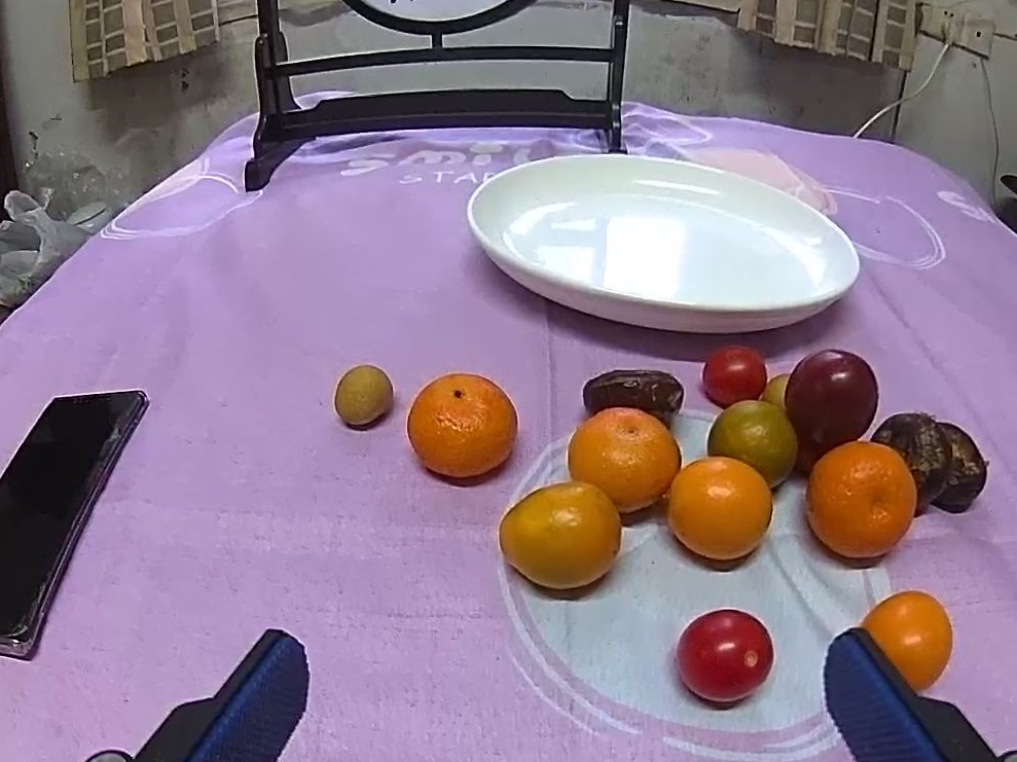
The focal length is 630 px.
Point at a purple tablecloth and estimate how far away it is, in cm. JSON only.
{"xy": [368, 760], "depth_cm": 17.2}
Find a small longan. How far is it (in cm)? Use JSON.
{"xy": [363, 395], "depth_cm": 26.9}
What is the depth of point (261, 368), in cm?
30.4
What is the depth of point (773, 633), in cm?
21.0
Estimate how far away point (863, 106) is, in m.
1.05
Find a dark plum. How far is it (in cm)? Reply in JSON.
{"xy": [831, 398], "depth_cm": 23.2}
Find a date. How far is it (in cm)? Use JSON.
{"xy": [632, 393], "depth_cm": 25.8}
